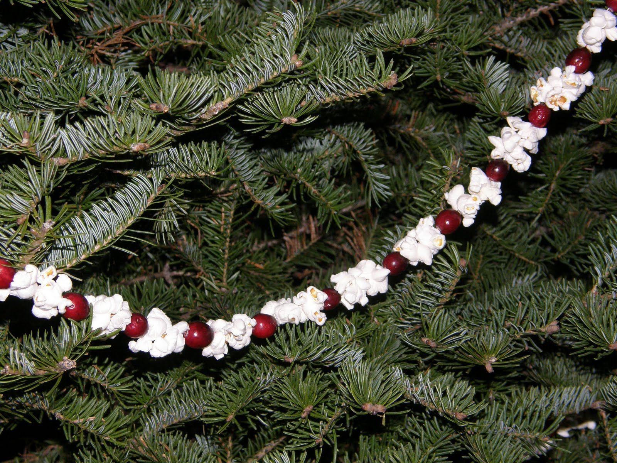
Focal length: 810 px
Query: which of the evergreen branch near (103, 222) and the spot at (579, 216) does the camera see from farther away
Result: spot at (579, 216)
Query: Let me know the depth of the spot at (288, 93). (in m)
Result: 0.472
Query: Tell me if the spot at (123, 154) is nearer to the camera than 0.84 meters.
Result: Yes
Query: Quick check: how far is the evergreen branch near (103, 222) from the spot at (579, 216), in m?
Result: 0.318
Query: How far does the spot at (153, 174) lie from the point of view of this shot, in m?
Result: 0.474
